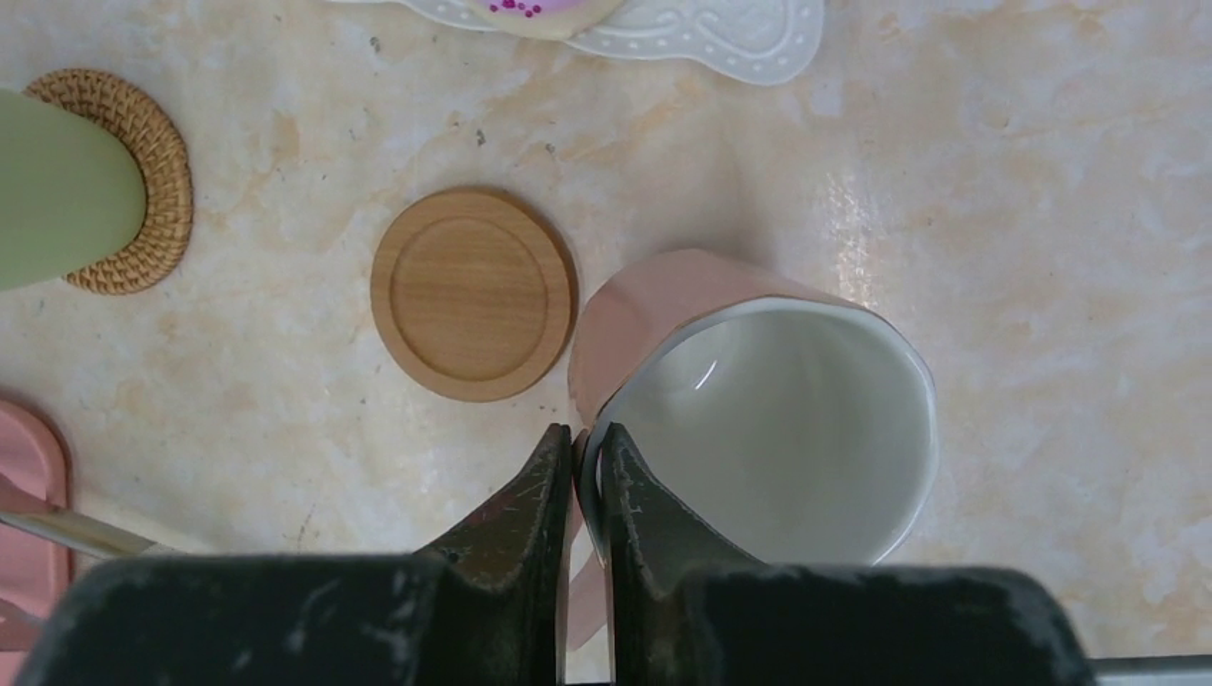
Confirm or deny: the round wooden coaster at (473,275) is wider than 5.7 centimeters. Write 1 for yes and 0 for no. 1
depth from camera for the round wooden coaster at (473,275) It's 0.257 meters away.
